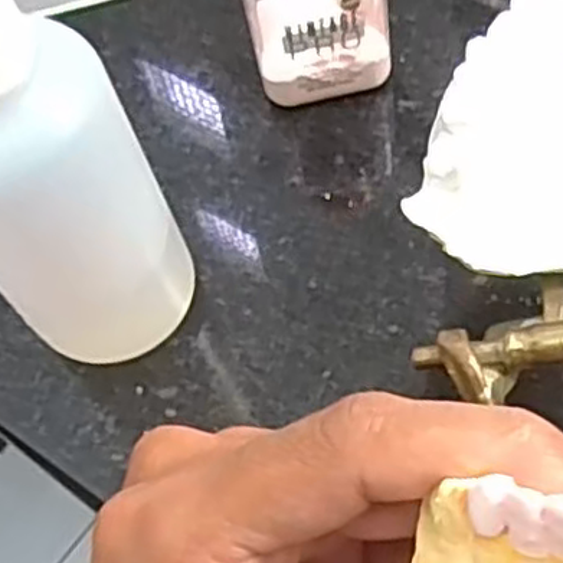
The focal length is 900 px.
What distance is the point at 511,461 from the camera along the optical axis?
0.13 metres

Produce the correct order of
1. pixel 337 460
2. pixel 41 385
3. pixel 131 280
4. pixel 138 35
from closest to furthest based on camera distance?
pixel 337 460 < pixel 131 280 < pixel 41 385 < pixel 138 35

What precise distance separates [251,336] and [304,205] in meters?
0.05

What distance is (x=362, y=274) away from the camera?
10.26 inches

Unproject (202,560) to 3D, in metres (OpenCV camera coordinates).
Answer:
(-0.013, 0.045, 0.144)

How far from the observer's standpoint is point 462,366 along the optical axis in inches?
7.24

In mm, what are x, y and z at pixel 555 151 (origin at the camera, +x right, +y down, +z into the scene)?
(59, -28, 191)

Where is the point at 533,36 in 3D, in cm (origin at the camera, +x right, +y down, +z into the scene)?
(5.5, -5.3, 19.5)

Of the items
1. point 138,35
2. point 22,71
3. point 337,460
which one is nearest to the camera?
point 337,460

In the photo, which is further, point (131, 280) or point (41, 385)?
point (41, 385)

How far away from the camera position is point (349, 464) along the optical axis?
13.5cm

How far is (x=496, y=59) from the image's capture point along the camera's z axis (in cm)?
19.6

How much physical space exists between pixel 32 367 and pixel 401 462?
156 mm

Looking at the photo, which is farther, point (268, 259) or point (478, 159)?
point (268, 259)

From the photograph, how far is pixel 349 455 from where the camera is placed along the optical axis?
13.5cm

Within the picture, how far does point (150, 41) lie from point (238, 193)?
0.07 meters

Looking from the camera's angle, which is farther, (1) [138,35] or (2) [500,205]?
(1) [138,35]

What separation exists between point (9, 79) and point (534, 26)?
0.11m

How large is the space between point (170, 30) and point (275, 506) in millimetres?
220

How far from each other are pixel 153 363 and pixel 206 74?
10.6cm

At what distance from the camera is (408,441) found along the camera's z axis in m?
0.13

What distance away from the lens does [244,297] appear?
262 mm

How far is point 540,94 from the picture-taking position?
0.19 meters
